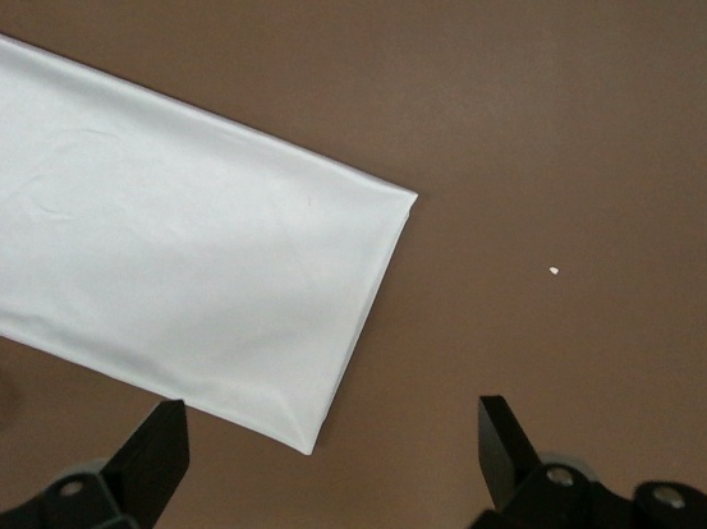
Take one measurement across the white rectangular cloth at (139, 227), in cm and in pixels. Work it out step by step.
Physical size ≈ 34.9 cm
Endpoints: (86, 366), (187, 105)
Size in the image = √((187 - 86)² + (366 - 105)²) = 280 px
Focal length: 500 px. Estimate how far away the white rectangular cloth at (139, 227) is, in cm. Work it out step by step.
Depth = focal length × physical size / size in the image = 500 × 34.9 / 280 = 62.3 cm
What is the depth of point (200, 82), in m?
0.578
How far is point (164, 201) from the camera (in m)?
0.592
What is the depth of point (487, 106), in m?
0.574
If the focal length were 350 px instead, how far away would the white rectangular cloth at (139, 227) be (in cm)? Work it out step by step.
Depth = focal length × physical size / size in the image = 350 × 34.9 / 280 = 43.6 cm
